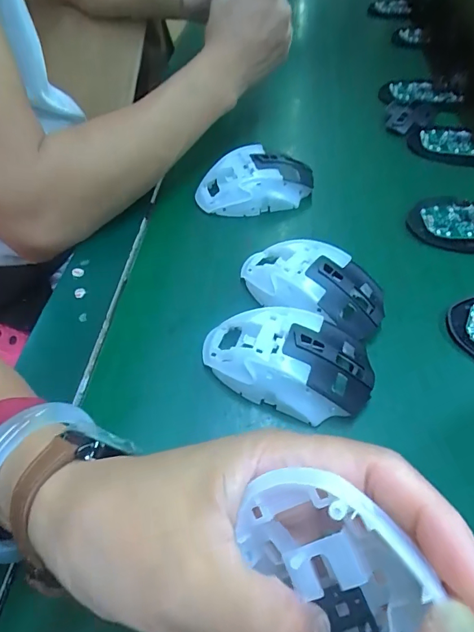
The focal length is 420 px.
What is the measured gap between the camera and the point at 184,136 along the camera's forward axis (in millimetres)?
370

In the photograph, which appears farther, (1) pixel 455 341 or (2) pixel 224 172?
(2) pixel 224 172

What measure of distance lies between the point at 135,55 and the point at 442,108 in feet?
1.341

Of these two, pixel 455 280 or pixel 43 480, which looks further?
pixel 455 280

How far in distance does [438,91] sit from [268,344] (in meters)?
0.457

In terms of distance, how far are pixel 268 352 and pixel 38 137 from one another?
0.771 feet

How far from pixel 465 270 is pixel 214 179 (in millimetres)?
243

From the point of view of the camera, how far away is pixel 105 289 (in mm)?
339

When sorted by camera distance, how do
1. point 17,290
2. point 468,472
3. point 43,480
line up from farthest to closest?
point 17,290 > point 468,472 > point 43,480

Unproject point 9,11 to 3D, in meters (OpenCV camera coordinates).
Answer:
(-0.185, -0.248, 0.341)

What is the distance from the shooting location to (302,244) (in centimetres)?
33.1

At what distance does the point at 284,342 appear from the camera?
0.275 metres

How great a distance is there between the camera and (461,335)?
315 mm

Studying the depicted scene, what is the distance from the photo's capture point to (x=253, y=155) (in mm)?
403

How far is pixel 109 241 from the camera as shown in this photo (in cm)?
37.6

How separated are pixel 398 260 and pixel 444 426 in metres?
0.147

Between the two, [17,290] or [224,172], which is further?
[17,290]

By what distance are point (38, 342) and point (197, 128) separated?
0.241m

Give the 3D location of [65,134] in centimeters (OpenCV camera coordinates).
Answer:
(-13.8, -14.7, 33.8)

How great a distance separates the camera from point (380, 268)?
1.160 ft

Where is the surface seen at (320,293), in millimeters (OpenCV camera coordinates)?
(62, -16, 308)

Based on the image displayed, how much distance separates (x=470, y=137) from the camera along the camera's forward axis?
47.9cm

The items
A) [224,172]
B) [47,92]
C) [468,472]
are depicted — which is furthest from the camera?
[47,92]
